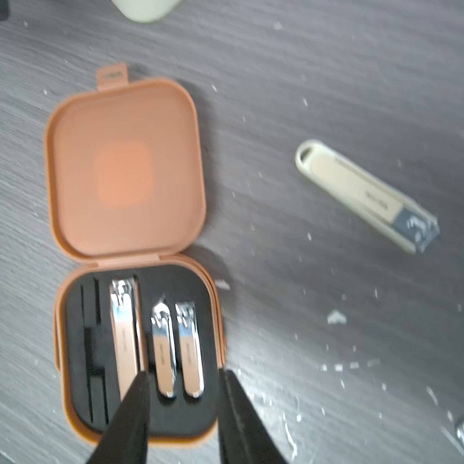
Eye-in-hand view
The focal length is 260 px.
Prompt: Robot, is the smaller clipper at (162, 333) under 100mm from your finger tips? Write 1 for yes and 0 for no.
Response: 1

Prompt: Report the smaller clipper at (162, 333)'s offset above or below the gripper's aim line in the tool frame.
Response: The gripper should go 39mm down.

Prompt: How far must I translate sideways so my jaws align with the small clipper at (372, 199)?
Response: About 102mm right.

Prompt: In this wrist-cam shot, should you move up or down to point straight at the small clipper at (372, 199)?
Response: Go up.

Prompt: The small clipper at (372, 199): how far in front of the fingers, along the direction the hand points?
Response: About 81mm, forward only.

